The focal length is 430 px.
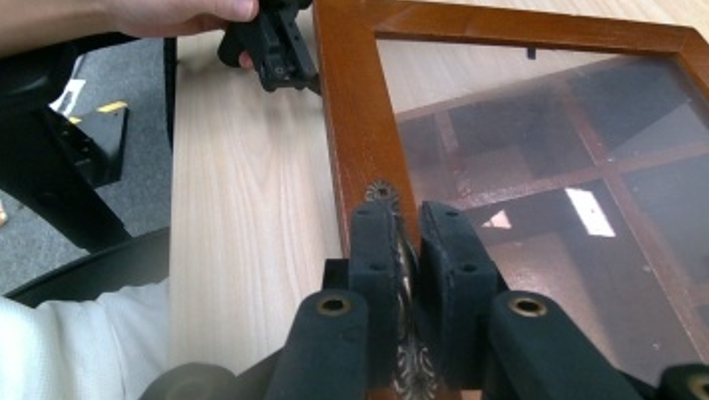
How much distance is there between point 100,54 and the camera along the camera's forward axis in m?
1.71

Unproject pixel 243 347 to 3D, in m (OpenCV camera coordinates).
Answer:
(-0.064, 0.086, 0.251)

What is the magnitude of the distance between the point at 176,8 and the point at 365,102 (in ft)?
0.63

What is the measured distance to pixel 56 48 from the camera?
1.156 ft

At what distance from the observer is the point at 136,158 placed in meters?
1.36

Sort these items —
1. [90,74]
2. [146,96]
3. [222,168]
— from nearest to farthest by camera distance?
[222,168] → [146,96] → [90,74]

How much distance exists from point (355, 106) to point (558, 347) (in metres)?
0.12

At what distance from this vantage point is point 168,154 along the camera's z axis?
4.393 ft

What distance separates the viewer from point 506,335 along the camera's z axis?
2.62 inches

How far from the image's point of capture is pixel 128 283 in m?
0.47

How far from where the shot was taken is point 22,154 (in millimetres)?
404

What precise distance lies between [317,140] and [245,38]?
3.27 inches

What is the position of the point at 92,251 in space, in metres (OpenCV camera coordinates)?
(-0.331, 0.066, 0.549)

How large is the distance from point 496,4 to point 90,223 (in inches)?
19.27

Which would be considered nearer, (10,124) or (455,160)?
(455,160)

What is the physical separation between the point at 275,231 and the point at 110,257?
1.023ft

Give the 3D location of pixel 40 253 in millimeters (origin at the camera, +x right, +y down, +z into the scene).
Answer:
(-905, 156, 1256)

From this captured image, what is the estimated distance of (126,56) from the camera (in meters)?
1.66

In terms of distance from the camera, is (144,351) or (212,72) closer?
(144,351)

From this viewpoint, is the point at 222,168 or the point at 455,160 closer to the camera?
the point at 455,160

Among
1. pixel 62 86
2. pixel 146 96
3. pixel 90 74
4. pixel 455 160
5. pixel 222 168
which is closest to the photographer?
pixel 455 160

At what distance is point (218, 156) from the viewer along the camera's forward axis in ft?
1.10

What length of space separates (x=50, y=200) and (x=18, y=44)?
0.613ft
